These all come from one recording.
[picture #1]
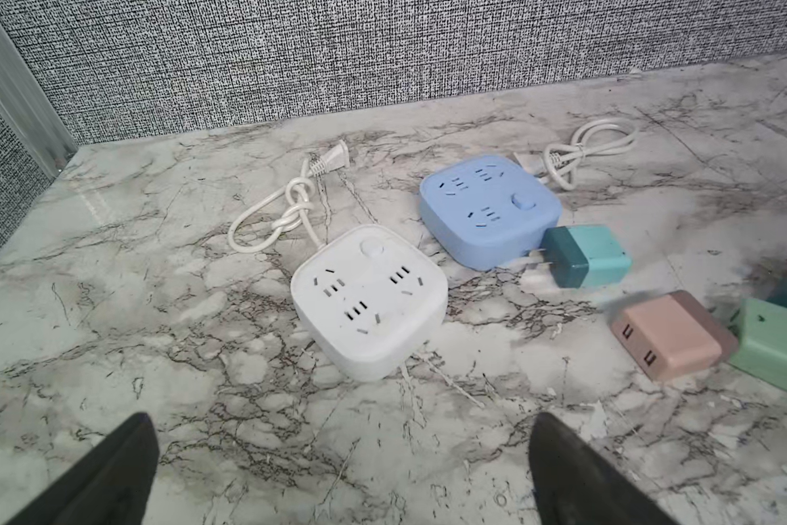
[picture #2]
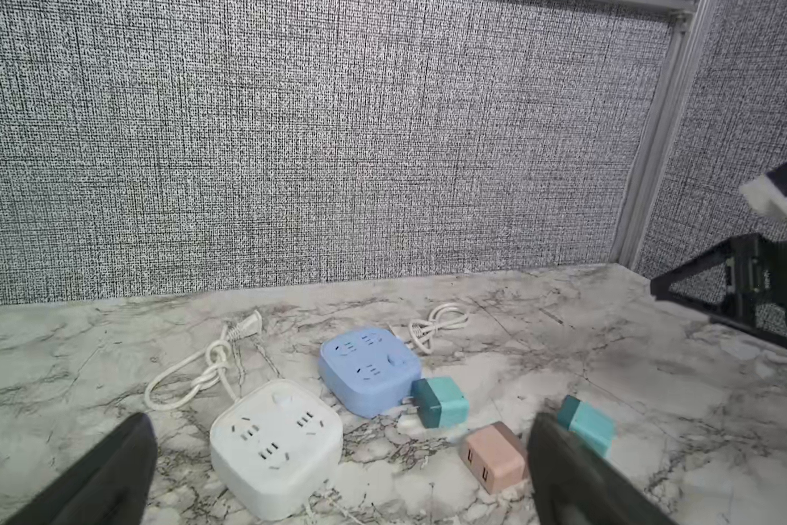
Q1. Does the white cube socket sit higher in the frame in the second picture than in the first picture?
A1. no

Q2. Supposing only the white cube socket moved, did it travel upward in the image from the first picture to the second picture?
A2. no

